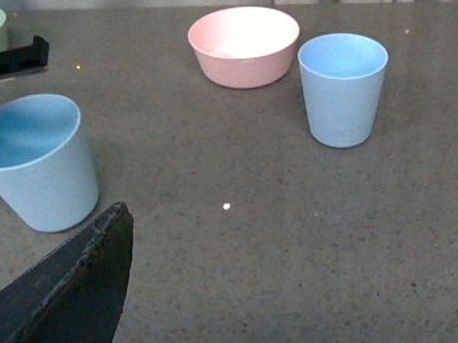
If we only count the gripper's forward direction, how far is the cup near <342, 66> from the fingertips? Tell me briefly.
About 365 millimeters, forward only.
